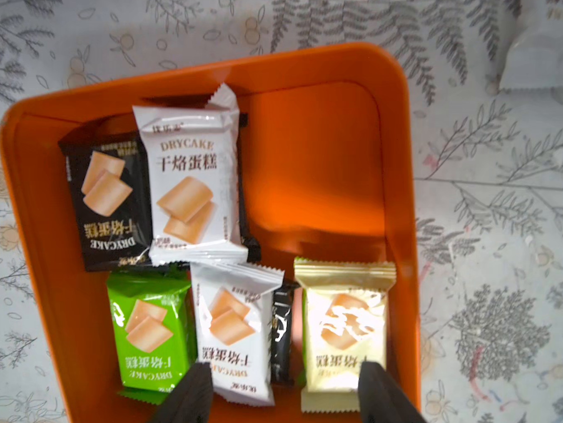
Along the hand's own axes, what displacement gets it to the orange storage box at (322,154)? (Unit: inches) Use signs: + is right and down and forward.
(0.8, -1.7, 4.1)
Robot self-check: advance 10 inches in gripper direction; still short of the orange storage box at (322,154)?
no
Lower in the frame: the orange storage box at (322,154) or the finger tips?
the finger tips
